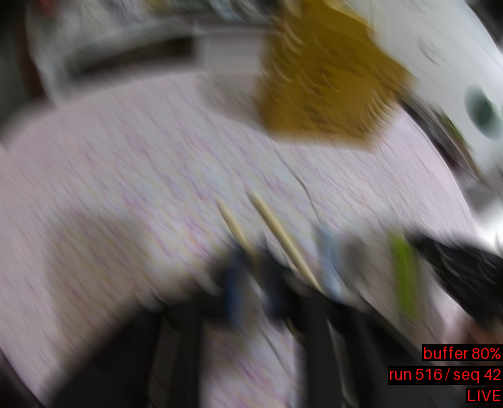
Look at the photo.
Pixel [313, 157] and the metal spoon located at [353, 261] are 10.6 cm apart.
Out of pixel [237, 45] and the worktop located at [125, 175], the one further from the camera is pixel [237, 45].
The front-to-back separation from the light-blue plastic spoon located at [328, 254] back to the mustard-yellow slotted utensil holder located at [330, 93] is 2.4 cm.
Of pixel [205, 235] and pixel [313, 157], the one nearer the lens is pixel [205, 235].
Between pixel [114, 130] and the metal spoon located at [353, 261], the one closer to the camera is the metal spoon located at [353, 261].
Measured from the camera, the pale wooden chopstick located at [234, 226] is 13.2 cm away.
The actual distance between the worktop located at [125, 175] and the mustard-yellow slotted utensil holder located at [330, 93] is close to 19.5 cm.
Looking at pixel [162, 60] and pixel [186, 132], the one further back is pixel [162, 60].
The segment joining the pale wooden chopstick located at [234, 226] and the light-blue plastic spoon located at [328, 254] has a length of 7.1 cm.
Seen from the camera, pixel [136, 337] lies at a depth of 4.1 cm.
